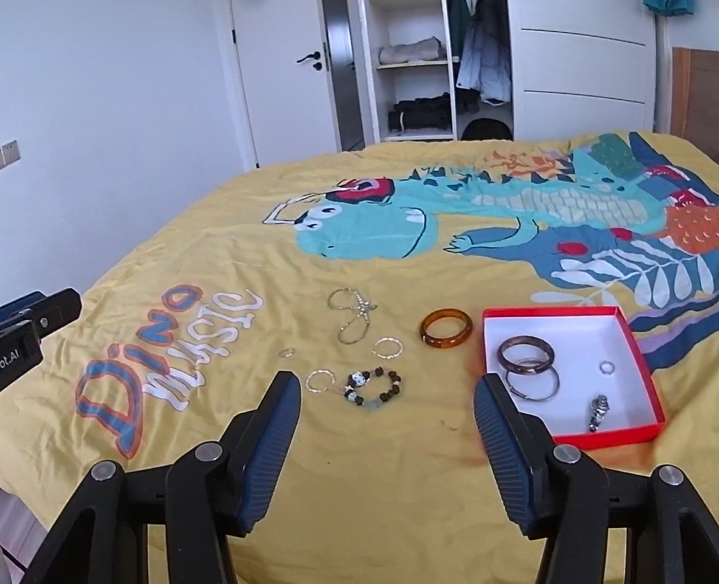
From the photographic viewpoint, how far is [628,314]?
462 millimetres

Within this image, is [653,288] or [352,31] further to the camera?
[352,31]

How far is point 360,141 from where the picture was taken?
223.6 centimetres

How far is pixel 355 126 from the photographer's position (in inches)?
84.75

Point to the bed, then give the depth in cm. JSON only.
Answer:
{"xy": [378, 507], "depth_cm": 32.2}

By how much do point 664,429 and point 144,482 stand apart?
0.456m

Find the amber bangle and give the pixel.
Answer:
(445, 329)

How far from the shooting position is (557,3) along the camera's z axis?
1.108 metres

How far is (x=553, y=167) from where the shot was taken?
0.992 meters

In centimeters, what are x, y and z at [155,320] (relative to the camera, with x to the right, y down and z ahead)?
(-39.3, 5.6, 64.4)

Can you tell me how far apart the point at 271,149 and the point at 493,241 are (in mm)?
2103

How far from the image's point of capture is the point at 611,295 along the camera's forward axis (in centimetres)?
50.1

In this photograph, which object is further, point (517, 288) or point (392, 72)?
point (392, 72)

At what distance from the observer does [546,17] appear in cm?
116.3

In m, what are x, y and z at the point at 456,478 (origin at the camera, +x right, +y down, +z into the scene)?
(0.094, 0.188, 0.334)

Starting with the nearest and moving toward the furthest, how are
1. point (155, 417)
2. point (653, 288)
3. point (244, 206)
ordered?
1. point (155, 417)
2. point (653, 288)
3. point (244, 206)

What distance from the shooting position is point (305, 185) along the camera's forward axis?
3.871 ft

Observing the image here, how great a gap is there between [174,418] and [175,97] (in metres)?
2.122

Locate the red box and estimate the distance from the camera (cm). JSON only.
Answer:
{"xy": [569, 355], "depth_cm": 43.5}

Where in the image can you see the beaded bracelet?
(372, 388)

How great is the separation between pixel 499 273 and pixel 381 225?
1.046 feet
